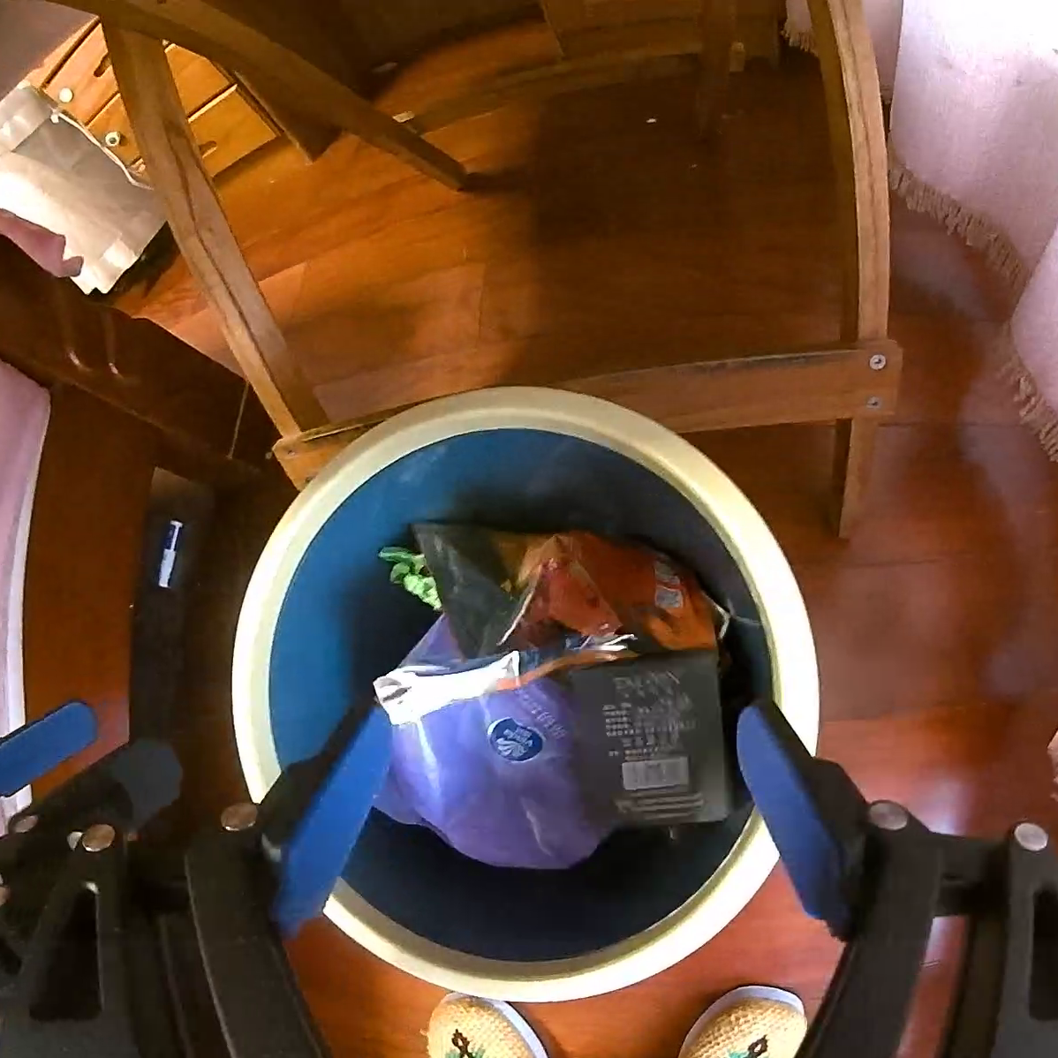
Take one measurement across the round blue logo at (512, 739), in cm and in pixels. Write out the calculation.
Real size ≈ 2.8 cm
Edges: (488, 727), (538, 753)
Size in the image = √((538 − 488)² + (753 − 727)²) = 56 px
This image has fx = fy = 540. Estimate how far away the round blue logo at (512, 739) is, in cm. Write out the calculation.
Distance from the camera = focal length × real size / size in the image = 540 × 2.8 / 56 = 27.0 cm
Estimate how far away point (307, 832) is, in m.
0.07
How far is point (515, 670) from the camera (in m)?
0.25
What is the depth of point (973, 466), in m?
0.41
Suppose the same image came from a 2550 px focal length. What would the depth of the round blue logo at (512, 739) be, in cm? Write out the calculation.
Distance from the camera = focal length × real size / size in the image = 2550 × 2.8 / 56 = 127.5 cm
